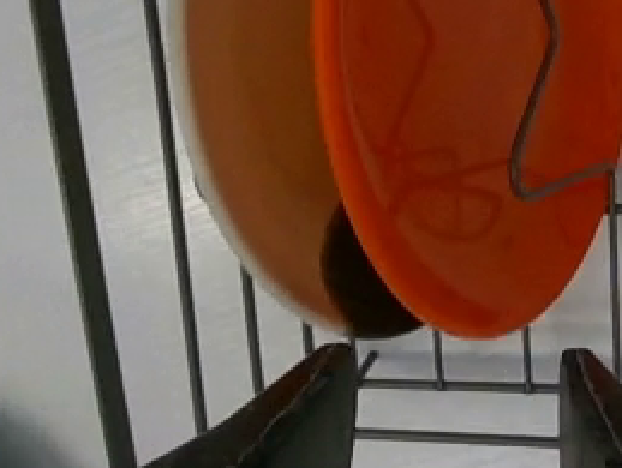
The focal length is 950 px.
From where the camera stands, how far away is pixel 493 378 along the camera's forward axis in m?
0.332

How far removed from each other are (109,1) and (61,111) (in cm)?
4.7

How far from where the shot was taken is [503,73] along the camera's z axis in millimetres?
232

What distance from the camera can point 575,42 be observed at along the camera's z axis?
255 mm

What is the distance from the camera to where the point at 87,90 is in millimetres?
366

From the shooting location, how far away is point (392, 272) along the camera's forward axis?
0.654ft

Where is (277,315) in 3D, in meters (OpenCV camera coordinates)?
(-0.011, 0.030, 0.358)

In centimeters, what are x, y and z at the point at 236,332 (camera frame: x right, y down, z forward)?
(-2.7, 3.7, 36.7)

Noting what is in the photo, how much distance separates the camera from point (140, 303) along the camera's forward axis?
0.380 m

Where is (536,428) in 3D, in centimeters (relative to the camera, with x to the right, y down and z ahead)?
(8.1, 7.0, 33.1)

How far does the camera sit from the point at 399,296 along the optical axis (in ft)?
0.662

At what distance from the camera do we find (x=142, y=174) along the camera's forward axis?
1.201ft

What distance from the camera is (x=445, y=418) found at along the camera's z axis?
0.343 meters

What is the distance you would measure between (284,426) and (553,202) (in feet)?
0.540

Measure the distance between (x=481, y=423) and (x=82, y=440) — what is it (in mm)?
169

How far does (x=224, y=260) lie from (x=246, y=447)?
0.862 feet

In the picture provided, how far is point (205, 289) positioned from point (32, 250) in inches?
2.92
